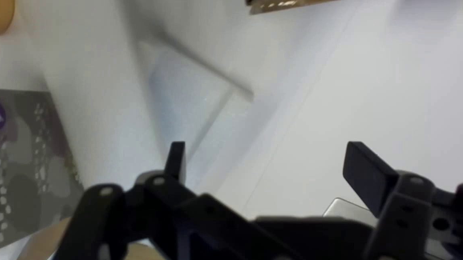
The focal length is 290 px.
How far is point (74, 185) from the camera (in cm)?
31.8
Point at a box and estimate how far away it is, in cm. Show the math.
Pixel: (16, 189)
Edge pixels: (16, 90), (16, 240)
Size in the image = 240 − 90 = 150 px
Physical size ≈ 13.6 cm
Distance = focal length × physical size ÷ size in the image = 290 × 13.6 ÷ 150 = 26.3 cm
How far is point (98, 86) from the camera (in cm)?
30.0
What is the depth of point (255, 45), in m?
0.26
